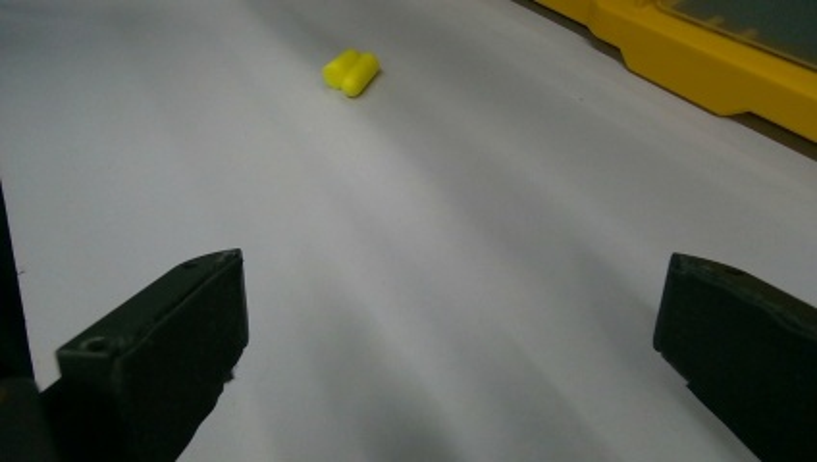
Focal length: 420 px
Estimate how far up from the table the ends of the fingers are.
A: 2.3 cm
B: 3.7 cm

B: 3.7 cm

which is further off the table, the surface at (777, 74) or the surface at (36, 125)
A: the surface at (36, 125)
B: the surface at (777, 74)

B: the surface at (777, 74)

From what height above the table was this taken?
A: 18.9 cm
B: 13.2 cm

B: 13.2 cm

